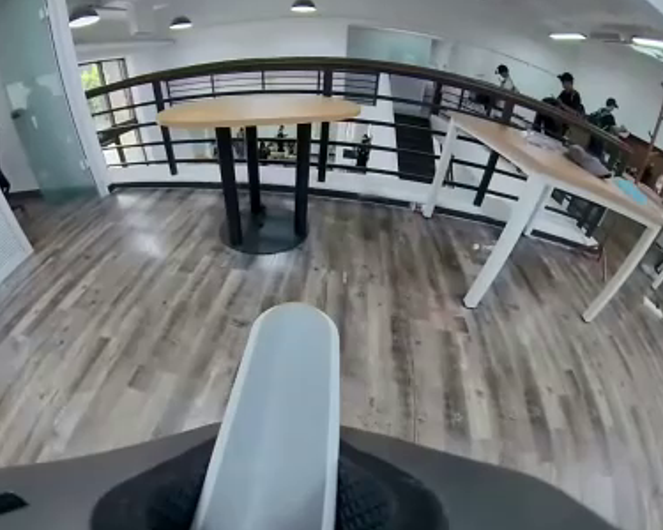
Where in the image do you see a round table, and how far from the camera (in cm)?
[259,112], 93.2 cm

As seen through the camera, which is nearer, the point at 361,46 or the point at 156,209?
the point at 156,209

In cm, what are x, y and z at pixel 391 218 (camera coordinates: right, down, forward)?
(42.5, -32.9, 190.1)

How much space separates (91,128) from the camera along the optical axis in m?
1.593

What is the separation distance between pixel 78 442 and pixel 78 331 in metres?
0.550

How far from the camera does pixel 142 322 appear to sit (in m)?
0.975

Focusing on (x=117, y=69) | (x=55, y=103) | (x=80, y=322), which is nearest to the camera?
(x=80, y=322)

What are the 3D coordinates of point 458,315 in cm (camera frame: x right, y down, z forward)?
(61.9, 23.2, 125.8)

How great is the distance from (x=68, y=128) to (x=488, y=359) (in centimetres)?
325.7

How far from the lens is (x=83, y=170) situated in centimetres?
170.4

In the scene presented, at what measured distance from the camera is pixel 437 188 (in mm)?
1821

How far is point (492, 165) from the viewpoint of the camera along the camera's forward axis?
6.054ft

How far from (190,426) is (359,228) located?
1.443 m

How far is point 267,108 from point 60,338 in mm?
1399

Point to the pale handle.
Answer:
(276, 444)

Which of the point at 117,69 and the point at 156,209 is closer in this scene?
the point at 156,209

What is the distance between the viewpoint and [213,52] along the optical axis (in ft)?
16.773

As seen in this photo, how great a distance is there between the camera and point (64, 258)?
1.215 m

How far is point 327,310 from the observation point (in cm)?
118.4
